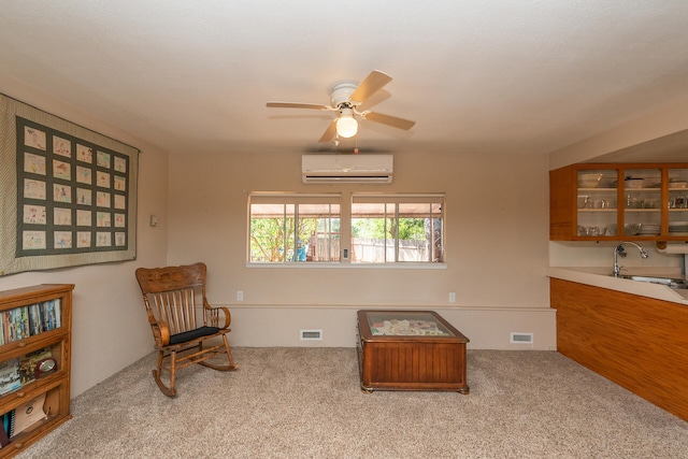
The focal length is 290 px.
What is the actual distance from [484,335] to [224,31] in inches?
144

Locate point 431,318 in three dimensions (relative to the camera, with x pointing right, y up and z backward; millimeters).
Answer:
(900, -917, -3006)

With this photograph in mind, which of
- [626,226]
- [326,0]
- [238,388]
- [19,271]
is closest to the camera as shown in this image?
[326,0]

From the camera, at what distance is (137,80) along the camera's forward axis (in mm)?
1857

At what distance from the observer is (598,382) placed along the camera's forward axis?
2.59 metres

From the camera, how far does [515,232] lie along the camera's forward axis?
3.45m

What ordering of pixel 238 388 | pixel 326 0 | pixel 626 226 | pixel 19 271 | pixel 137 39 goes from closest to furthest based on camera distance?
pixel 326 0 → pixel 137 39 → pixel 19 271 → pixel 238 388 → pixel 626 226

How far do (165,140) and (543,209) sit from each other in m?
4.28

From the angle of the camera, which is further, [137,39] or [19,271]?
[19,271]

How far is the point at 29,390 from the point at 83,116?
1983 mm

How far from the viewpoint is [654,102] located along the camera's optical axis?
2100 mm

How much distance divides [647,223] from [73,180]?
548 centimetres

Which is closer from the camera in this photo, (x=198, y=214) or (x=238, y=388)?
(x=238, y=388)

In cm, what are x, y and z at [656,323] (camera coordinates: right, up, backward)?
(246, -74, -230)

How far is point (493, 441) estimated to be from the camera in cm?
184

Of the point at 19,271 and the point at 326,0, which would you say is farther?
the point at 19,271

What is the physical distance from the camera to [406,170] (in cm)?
347

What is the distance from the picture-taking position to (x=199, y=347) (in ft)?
10.0

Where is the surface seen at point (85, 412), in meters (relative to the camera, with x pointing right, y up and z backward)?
(-1.86, -1.31, -2.10)

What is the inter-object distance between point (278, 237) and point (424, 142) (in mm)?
2003

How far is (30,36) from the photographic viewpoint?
1.44 m

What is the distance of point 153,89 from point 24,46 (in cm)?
59

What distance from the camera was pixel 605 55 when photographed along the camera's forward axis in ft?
5.17
